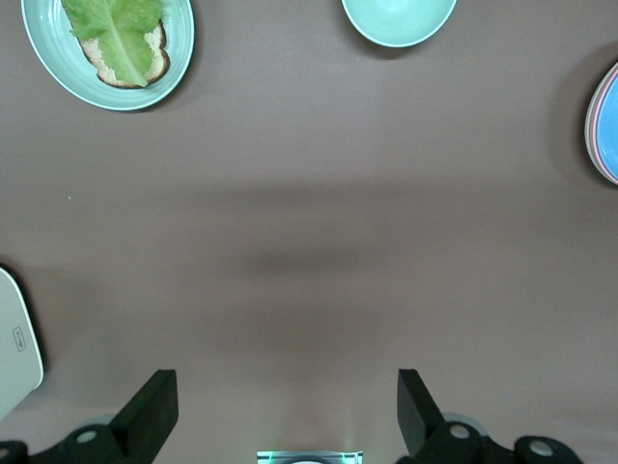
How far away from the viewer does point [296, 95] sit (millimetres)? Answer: ~493 millimetres
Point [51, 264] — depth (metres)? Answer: ~0.562 metres
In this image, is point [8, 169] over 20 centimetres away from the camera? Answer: yes
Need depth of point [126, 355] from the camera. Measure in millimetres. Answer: ~612 millimetres
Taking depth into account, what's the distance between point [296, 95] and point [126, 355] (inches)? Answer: ~19.3 inches
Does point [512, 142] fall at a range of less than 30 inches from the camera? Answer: yes
